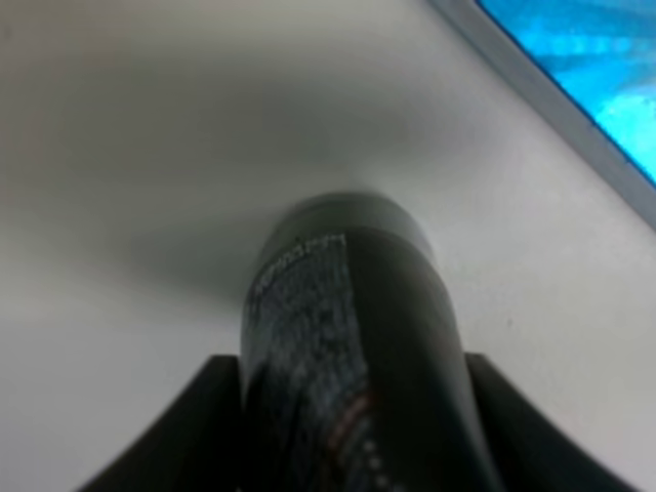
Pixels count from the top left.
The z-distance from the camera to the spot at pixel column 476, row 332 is 178mm.
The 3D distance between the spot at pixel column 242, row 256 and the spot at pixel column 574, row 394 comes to 106mm.
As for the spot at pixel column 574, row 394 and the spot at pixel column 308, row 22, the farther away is the spot at pixel column 574, row 394.
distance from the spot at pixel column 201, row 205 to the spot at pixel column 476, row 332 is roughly 85mm
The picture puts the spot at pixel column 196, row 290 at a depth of 176mm.
